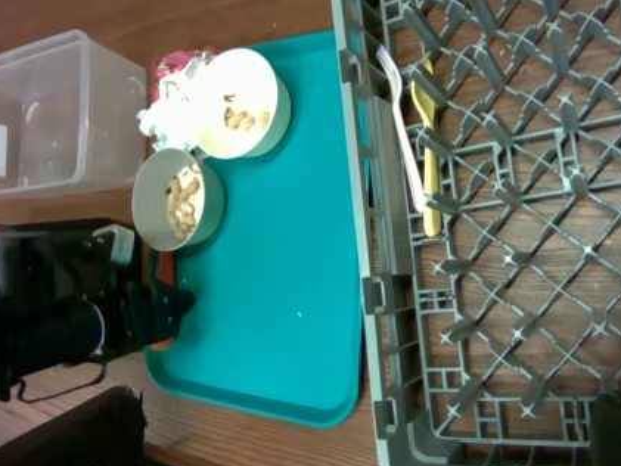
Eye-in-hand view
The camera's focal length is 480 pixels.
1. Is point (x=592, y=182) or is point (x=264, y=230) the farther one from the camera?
Point (x=264, y=230).
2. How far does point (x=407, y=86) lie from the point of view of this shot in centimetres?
Approximately 44.3 centimetres.
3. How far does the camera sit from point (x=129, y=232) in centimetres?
Approximately 54.4 centimetres.
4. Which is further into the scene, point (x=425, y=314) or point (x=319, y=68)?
Point (x=319, y=68).
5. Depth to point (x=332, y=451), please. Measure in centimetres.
Approximately 49.1 centimetres.
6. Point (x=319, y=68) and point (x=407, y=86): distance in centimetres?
Approximately 12.3 centimetres.
